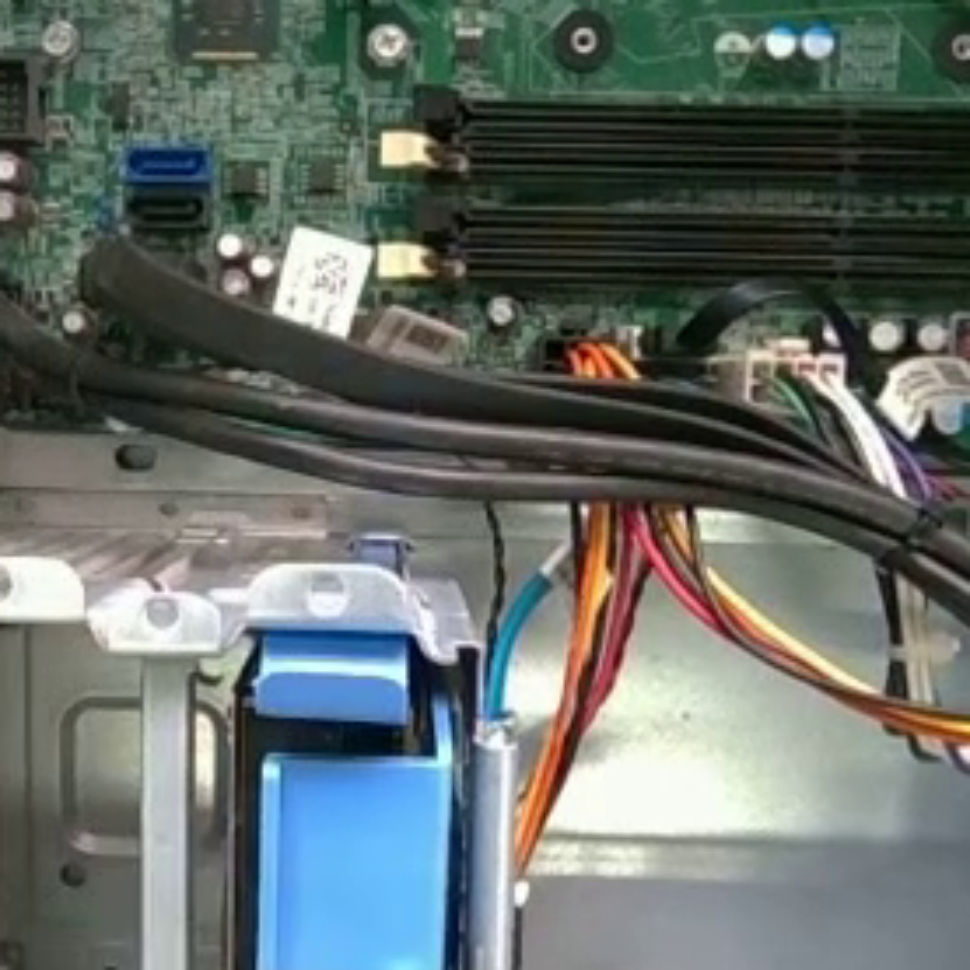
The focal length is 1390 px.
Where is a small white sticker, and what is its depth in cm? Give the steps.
Location: (320, 271)
Endpoints: (307, 322), (336, 236)
Apparent span = sqrt((336 - 307)**2 + (322 - 236)**2) = 91 px
True span ~ 1.4 cm
Distance = focal length * true span / apparent span = 1390 * 1.4 / 91 = 21.4 cm
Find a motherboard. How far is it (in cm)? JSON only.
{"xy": [485, 61], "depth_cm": 27.8}
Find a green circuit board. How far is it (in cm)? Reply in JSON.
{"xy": [281, 89], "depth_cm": 28.0}
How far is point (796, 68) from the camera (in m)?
0.275
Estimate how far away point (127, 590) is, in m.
0.155
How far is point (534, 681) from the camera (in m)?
0.297
